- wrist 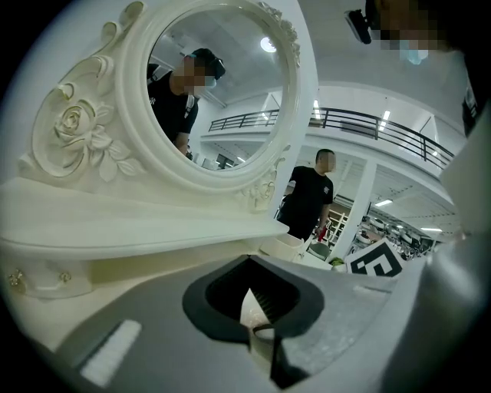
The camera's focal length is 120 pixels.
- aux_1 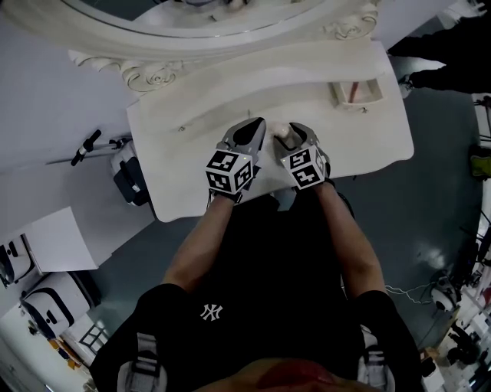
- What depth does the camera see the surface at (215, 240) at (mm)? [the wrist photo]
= 178
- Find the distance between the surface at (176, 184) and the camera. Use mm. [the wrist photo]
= 199
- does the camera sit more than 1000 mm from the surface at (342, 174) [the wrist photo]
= yes
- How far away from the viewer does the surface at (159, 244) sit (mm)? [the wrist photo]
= 107
